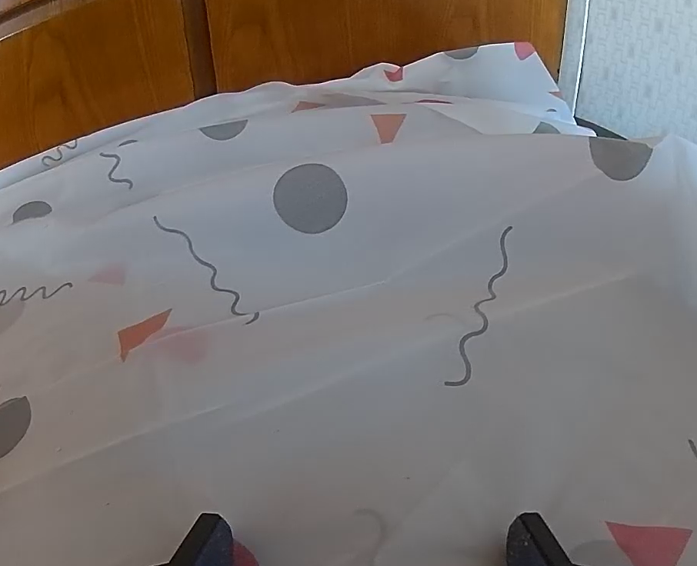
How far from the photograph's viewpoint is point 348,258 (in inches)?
7.82

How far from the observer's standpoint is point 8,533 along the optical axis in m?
0.106

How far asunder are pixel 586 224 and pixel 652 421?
8.9 cm

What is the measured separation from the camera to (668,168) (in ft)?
0.565

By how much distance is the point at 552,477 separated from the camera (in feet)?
0.385

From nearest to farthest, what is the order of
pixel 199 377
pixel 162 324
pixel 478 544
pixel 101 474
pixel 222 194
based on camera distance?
pixel 478 544 → pixel 101 474 → pixel 199 377 → pixel 162 324 → pixel 222 194

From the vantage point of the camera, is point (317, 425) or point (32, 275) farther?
point (32, 275)

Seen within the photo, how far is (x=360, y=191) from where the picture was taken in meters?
0.196

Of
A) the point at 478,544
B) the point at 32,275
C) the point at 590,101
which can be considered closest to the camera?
the point at 478,544

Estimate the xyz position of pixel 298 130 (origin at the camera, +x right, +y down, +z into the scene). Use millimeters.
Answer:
(-31, -97, 285)

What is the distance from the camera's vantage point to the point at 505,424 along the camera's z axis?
0.133m

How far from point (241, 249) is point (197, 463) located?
0.346 feet

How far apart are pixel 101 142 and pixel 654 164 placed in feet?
1.262

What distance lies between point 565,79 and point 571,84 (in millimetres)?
10

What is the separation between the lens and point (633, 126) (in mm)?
422

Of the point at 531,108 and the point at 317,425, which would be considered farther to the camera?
the point at 531,108

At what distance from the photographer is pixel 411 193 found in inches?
7.63

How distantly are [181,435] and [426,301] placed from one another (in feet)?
0.332

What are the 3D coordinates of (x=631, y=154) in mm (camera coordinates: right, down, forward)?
(120, -63, 176)

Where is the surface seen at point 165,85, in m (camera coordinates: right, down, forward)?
(-0.156, -0.179, 0.367)

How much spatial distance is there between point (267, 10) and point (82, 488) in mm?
386

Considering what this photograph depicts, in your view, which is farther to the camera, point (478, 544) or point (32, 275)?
point (32, 275)

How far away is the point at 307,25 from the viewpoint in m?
0.380
